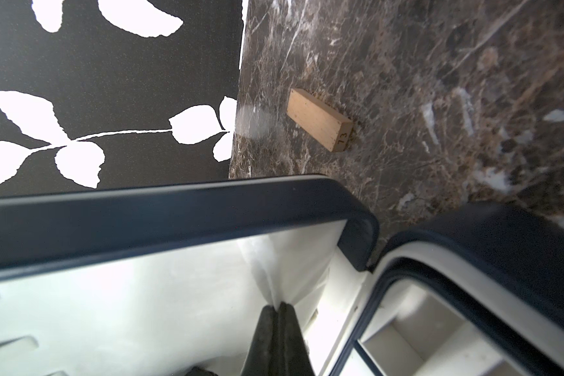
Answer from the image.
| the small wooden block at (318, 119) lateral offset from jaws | 35 mm to the right |
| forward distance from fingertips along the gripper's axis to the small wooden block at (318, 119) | 129 mm |
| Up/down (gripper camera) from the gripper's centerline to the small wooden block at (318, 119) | up |
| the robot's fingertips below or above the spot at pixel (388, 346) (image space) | above |
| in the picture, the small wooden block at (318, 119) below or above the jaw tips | above |
